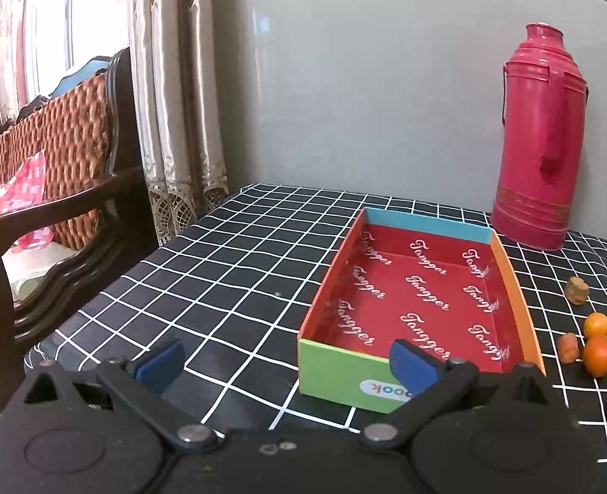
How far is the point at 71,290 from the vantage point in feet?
1.792

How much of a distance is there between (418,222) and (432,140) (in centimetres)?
26.7

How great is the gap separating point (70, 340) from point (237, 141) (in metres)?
0.562

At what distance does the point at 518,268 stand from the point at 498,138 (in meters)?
0.270

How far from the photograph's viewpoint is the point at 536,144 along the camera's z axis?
34.2 cm

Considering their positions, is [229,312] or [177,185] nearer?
[229,312]

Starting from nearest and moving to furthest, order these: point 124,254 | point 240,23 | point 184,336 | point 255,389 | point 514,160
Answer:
point 255,389, point 184,336, point 514,160, point 240,23, point 124,254

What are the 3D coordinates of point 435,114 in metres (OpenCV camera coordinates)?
(0.245, -0.247, 0.513)

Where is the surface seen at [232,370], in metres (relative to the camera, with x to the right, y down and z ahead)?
(-0.056, 0.097, 0.231)

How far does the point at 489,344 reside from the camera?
241mm

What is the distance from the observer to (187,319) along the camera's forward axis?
285 millimetres

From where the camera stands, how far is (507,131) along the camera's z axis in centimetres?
40.1

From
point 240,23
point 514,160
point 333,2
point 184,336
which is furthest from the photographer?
point 240,23

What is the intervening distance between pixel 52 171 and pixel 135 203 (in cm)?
39.1

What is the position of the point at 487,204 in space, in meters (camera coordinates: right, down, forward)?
(0.358, -0.087, 0.535)

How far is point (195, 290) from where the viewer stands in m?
0.329

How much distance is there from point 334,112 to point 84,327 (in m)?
0.555

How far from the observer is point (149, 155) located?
1.947 feet

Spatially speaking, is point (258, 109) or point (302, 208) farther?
point (258, 109)

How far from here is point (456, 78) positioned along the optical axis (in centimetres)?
46.8

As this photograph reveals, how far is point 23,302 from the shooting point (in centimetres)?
45.3

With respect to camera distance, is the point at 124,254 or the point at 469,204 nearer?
the point at 469,204

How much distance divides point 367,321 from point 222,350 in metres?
0.131
